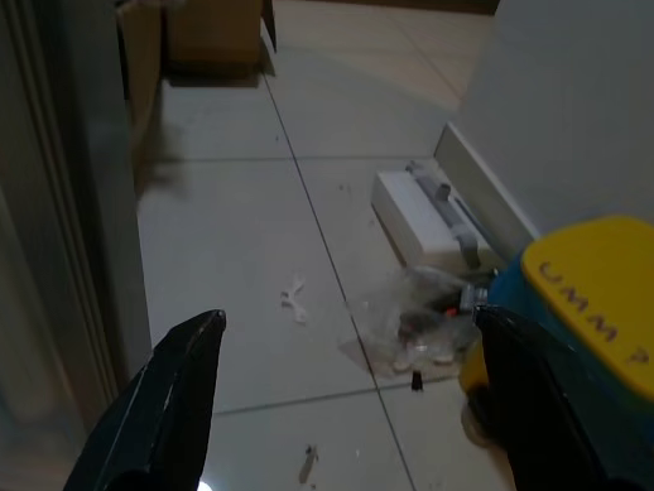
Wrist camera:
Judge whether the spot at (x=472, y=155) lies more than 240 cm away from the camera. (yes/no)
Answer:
No.
